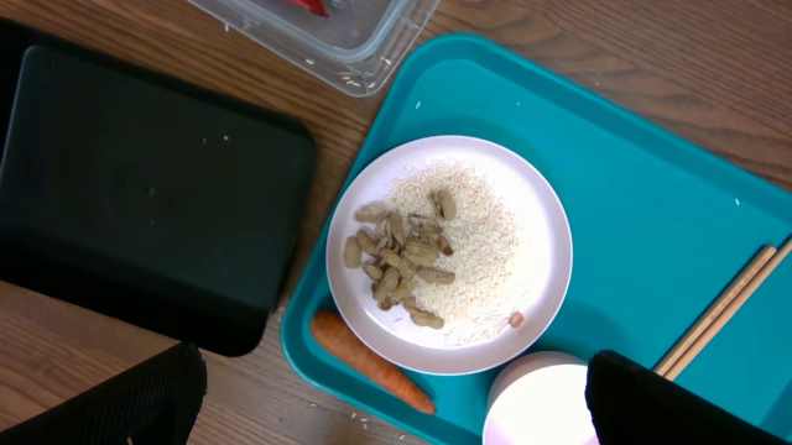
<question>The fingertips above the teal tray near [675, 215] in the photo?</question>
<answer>no</answer>
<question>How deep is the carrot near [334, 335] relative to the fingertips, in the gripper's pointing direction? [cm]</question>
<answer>17.2cm</answer>
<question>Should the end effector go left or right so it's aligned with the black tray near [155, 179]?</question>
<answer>left</answer>
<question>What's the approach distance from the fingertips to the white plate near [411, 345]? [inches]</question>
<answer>7.2in</answer>
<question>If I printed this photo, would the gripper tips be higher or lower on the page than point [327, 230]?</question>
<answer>lower</answer>
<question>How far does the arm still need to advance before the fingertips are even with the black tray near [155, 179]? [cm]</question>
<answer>23.6cm</answer>
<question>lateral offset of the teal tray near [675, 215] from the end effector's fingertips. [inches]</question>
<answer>right: 8.6in</answer>
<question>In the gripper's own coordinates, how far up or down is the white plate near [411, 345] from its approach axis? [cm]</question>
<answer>down: 16.3cm</answer>
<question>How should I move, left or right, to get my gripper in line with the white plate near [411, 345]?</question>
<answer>right</answer>
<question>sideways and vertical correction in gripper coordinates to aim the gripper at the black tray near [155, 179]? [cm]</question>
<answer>left: 19.6cm / down: 3.8cm</answer>
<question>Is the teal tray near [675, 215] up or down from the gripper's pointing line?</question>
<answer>down</answer>
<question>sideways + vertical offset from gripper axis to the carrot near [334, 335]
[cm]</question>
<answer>left: 4.8cm / down: 14.4cm</answer>
